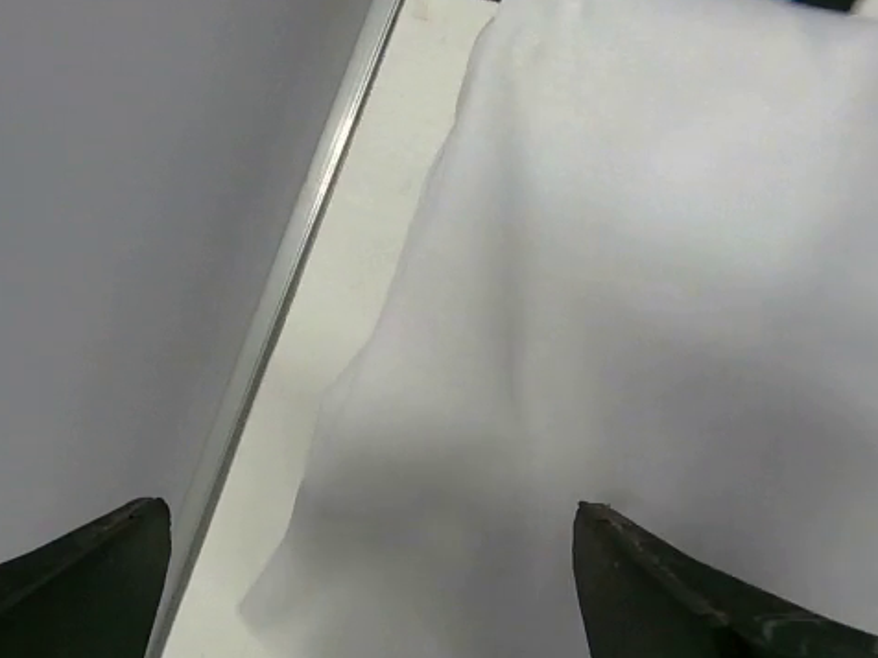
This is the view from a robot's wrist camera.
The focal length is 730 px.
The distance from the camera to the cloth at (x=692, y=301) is 0.176 m.
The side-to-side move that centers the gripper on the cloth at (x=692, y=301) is 0.078 m right.
